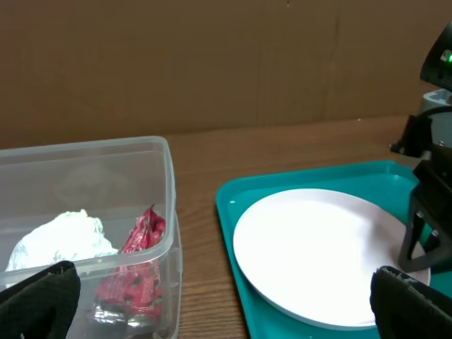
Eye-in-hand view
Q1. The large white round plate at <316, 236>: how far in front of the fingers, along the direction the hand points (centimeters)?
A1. Still 20.2 cm.

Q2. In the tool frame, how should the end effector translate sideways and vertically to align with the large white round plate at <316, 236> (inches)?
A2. You'd move 3.9 in right and 5.6 in down.

